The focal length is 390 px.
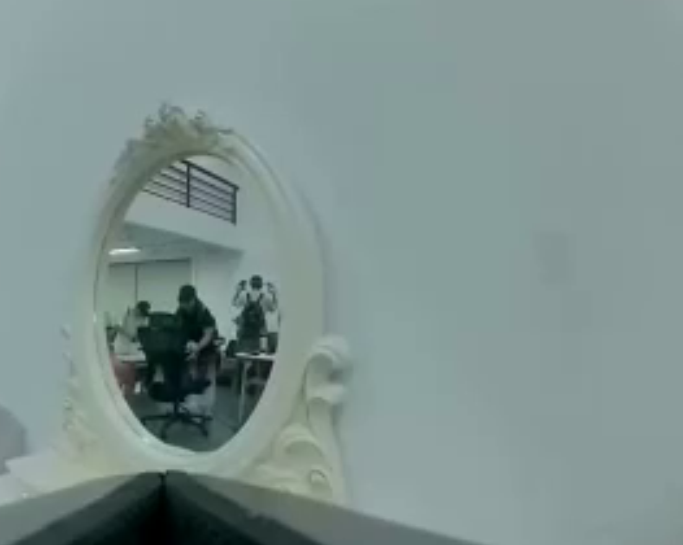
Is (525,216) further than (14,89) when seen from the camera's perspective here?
No

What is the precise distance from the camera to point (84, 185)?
78.1cm

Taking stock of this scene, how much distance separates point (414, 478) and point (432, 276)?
0.893 feet

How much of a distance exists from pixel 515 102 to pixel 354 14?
0.952ft

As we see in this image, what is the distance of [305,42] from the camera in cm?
64.3

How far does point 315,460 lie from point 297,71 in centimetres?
61.3

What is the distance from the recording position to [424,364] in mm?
553

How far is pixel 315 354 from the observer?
55.4 centimetres

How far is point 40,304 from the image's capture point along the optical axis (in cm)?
79.6

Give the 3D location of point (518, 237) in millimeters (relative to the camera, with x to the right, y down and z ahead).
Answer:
(229, -44, 540)

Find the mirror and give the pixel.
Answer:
(193, 307)

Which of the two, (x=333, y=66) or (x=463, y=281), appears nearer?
(x=463, y=281)

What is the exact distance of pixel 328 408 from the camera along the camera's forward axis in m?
0.548

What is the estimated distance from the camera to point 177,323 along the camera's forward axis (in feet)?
2.210

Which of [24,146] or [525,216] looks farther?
[24,146]

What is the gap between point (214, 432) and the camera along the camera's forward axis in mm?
621

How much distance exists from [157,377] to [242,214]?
1.157ft

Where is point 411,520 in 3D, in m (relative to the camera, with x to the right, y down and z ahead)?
(0.119, 0.336, 0.526)
